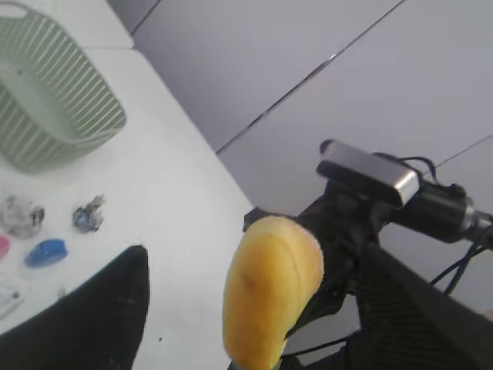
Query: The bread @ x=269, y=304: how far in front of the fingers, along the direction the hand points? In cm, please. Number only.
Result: 6.7
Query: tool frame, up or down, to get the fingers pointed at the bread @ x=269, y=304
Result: down
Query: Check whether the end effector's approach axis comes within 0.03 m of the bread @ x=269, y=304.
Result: nope
